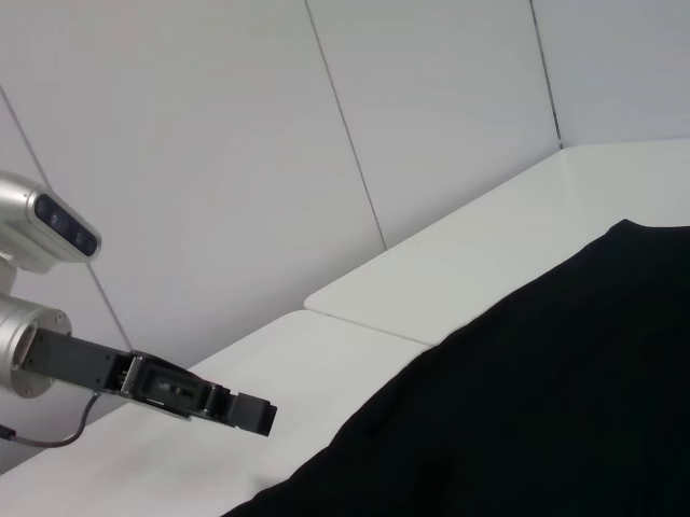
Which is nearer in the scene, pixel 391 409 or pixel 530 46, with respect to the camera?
pixel 391 409

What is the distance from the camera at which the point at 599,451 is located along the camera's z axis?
432 millimetres

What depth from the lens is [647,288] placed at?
60.6cm

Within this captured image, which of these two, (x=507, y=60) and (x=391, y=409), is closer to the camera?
(x=391, y=409)

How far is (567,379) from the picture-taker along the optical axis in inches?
20.33

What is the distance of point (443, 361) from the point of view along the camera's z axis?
60.0 cm

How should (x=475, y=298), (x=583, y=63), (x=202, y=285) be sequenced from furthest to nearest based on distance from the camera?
(x=583, y=63), (x=202, y=285), (x=475, y=298)

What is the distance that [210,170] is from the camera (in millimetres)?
836

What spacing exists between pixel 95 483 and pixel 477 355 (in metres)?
0.373

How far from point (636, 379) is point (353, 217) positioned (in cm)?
53.6

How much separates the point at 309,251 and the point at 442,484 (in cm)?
52.1

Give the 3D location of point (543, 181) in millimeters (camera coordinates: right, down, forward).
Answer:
(299, -123, 1021)

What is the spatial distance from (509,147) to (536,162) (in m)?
0.067

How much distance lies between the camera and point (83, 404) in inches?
31.25

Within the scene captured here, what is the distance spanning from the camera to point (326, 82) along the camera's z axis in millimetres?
901

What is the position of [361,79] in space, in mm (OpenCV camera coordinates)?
(14, -257, 929)

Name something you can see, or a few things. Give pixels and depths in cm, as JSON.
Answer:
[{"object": "shirt", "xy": [539, 408], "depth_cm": 49.4}]

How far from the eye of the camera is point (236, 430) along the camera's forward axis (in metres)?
0.618
